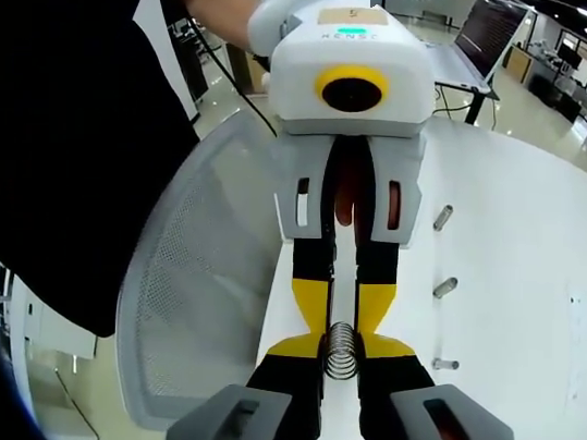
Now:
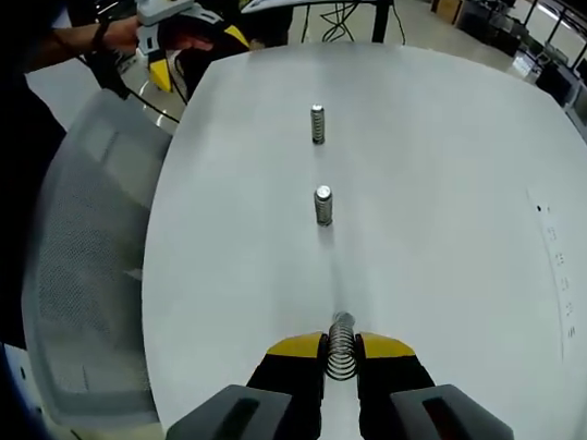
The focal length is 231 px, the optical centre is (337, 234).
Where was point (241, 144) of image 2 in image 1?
hidden
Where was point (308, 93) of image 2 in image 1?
[425, 174]
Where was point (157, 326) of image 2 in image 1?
hidden
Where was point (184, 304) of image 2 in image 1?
hidden
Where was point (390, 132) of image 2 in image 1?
[483, 227]
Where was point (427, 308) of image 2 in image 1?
[485, 363]
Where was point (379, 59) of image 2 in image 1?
[474, 143]
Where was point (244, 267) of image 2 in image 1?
hidden
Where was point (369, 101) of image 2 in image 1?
[470, 194]
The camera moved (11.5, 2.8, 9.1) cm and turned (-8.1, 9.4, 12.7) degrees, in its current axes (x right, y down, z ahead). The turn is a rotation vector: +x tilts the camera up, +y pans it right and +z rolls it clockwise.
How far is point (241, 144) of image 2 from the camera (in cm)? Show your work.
Match in image 1: hidden, so can't triangulate
Depth ≈ 28.3 cm
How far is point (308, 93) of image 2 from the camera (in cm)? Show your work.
Match in image 1: (425, 174)
Lens distortion: too large to triangulate
Depth ≈ 32.7 cm
